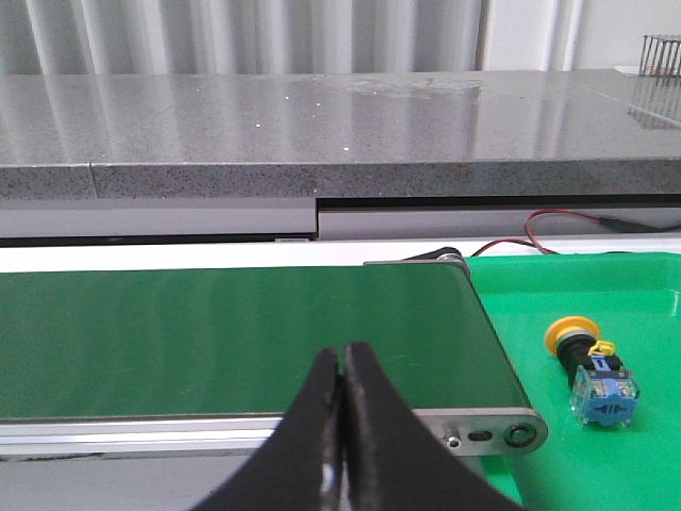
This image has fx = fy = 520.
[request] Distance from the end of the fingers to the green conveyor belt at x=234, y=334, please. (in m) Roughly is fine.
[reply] 0.22 m
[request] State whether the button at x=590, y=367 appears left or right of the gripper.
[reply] right
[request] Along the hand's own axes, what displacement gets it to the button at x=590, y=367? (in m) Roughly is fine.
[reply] right: 0.16 m, down: 0.13 m, forward: 0.20 m
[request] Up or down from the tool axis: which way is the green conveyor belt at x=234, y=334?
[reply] down
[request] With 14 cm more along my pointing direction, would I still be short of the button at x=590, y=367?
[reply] yes
